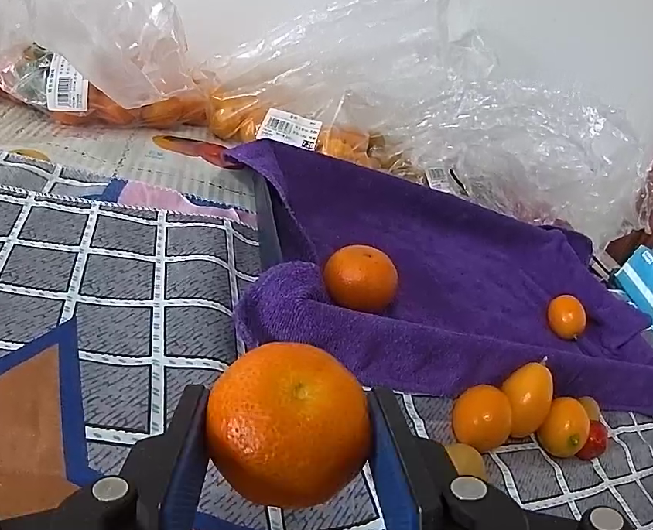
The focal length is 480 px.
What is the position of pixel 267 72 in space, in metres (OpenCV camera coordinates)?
(-0.054, -0.184, 0.426)

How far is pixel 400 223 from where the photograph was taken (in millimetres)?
404

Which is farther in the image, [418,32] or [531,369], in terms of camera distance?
[418,32]

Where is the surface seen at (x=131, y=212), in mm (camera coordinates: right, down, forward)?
(-118, -33, 271)

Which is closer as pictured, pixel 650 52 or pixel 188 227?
pixel 188 227

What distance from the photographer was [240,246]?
0.944 feet

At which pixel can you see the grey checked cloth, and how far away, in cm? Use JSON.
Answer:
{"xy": [1, 267], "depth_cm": 19.3}

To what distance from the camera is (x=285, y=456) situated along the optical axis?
9.3 cm

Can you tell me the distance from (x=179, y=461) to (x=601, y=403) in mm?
306

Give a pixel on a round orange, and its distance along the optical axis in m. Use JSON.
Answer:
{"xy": [287, 424], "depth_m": 0.095}

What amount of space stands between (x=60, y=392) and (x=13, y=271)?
82 mm

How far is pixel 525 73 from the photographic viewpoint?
0.55 metres

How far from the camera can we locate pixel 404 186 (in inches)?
15.94

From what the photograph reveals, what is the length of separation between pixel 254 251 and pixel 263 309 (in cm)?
9.1

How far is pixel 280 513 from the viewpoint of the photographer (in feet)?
0.50

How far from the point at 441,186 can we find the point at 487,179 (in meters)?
0.05

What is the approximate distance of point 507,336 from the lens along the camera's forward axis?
1.044 feet

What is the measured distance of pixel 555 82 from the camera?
22.32 inches

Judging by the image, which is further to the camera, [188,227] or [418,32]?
[418,32]
